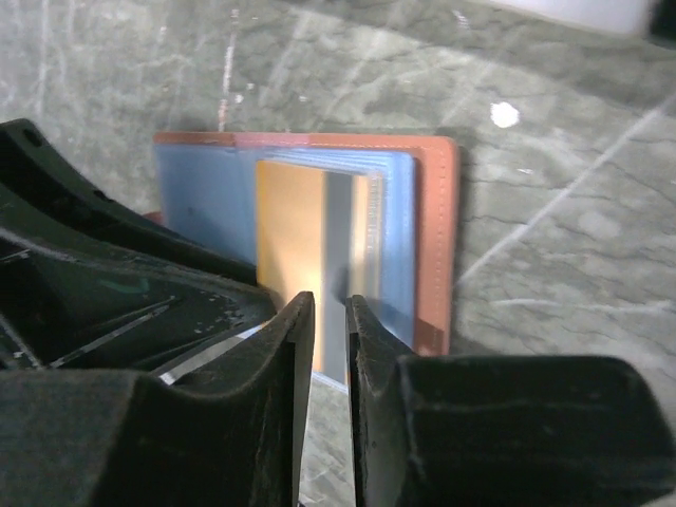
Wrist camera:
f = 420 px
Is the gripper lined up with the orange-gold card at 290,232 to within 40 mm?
Yes
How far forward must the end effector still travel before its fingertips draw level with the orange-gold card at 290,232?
Approximately 27 mm
